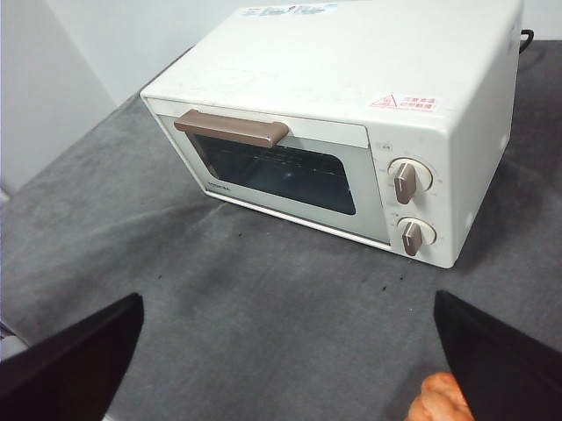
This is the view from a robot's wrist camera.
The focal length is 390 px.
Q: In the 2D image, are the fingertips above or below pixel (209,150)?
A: below
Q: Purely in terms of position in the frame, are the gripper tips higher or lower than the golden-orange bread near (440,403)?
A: higher
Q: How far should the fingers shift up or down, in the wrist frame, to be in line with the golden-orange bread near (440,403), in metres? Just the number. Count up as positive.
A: -0.183
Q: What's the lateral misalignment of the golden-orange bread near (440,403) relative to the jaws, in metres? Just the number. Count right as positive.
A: +0.119
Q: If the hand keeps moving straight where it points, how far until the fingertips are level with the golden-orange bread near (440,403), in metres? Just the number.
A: 0.131
